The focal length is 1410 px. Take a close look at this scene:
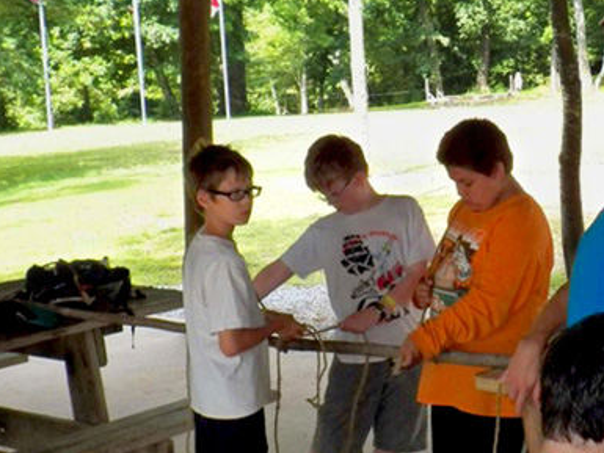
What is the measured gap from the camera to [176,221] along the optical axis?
1938cm

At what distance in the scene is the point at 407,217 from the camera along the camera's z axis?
5.19 m

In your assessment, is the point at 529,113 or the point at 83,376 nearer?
the point at 83,376

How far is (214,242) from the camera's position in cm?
440

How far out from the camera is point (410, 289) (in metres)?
5.06

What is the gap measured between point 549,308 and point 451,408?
1324 mm

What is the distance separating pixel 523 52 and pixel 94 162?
19134mm

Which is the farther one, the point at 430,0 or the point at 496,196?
the point at 430,0

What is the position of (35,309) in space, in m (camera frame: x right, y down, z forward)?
(-1.08, 0.34, 6.01)

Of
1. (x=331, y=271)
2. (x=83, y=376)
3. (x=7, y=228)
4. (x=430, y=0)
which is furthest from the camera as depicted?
(x=430, y=0)

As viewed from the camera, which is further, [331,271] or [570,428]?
[331,271]

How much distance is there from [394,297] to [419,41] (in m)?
38.2

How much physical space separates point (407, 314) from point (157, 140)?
26.7 m

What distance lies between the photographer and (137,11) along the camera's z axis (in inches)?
1454

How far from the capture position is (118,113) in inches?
1579

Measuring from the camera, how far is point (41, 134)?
36201mm

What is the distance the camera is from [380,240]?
5186 millimetres

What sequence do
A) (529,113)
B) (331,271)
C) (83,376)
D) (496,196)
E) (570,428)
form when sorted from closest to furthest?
(570,428) → (496,196) → (331,271) → (83,376) → (529,113)

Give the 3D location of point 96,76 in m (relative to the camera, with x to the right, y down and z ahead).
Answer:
(-5.46, -4.06, 39.63)

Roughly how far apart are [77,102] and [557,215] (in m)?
24.0

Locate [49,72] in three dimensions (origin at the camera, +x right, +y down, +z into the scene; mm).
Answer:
(-6461, -3982, 38257)

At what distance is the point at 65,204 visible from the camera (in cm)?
2199

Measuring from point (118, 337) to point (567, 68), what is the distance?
369 centimetres
